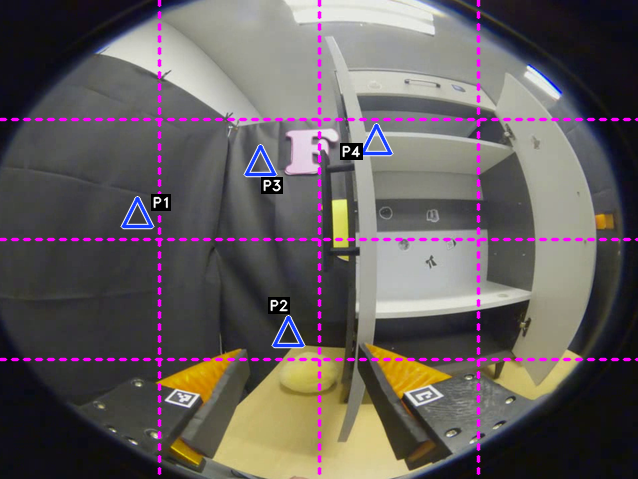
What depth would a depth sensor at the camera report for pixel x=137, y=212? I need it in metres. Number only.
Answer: 0.546
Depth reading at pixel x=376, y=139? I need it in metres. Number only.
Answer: 0.484
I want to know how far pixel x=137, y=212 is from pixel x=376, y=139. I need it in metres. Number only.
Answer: 0.811
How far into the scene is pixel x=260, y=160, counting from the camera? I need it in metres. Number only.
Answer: 1.048
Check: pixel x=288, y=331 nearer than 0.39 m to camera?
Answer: No.
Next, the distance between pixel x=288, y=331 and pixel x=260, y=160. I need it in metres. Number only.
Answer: 1.013
